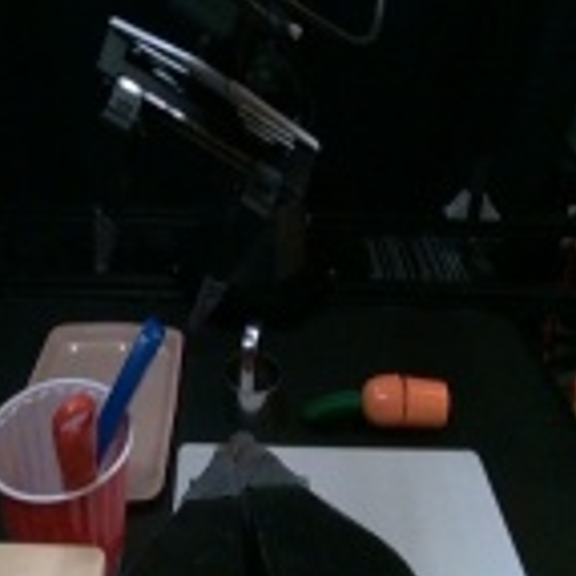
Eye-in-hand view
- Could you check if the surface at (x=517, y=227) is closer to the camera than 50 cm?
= No
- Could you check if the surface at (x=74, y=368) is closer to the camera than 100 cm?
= Yes
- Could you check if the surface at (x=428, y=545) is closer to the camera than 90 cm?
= Yes
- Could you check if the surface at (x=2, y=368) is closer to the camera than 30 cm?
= No
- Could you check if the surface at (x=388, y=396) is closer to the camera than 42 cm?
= No
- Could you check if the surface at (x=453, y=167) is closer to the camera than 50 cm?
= No
